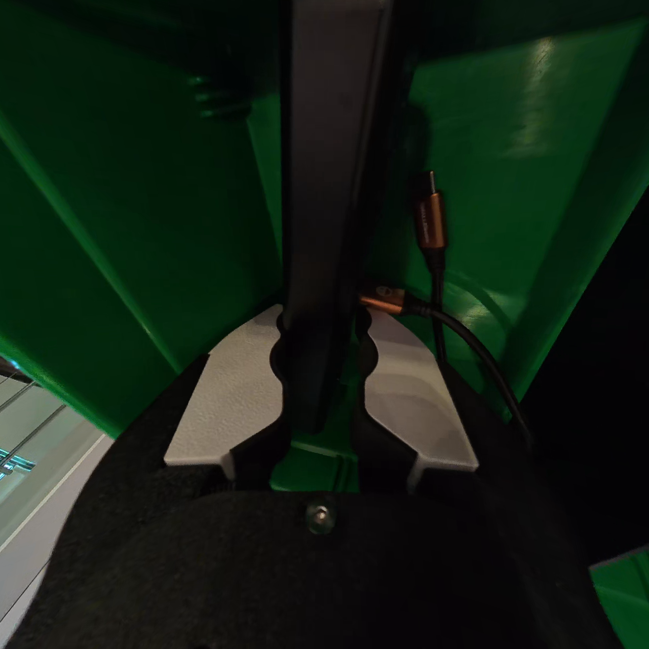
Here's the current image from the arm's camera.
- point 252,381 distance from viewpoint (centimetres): 8
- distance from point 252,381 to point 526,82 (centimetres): 12
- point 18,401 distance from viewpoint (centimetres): 316
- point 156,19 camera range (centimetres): 7
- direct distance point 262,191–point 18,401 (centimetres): 476
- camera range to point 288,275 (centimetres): 9
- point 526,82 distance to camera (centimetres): 8
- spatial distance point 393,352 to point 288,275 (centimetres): 4
